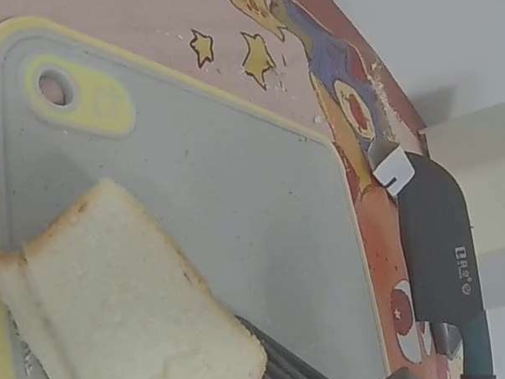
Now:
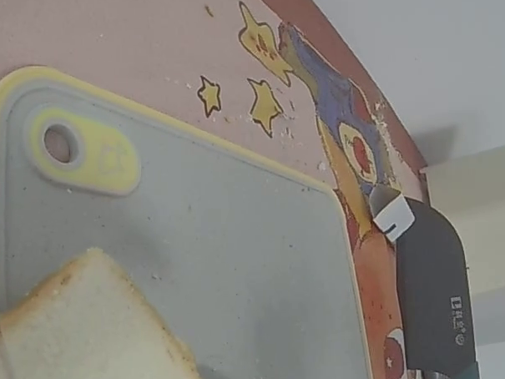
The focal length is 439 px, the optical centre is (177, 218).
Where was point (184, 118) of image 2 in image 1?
[177, 68]
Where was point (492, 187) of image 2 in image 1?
[493, 144]
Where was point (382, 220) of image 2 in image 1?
[382, 174]
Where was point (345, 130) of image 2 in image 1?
[340, 87]
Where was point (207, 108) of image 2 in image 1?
[200, 58]
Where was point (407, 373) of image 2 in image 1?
[416, 325]
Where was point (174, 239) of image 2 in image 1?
[174, 180]
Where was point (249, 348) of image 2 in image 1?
[254, 290]
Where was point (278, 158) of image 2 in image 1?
[273, 110]
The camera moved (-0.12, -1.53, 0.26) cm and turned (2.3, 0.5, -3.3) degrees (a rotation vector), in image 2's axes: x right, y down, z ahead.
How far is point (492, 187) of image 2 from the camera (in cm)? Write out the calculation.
Same point in image 1: (493, 144)
Lens distortion: too large to triangulate
Depth by eye ≈ 54.6 cm
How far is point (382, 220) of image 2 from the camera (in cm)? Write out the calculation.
Same point in image 1: (382, 174)
Lens distortion: too large to triangulate
Depth by eye ≈ 35.5 cm
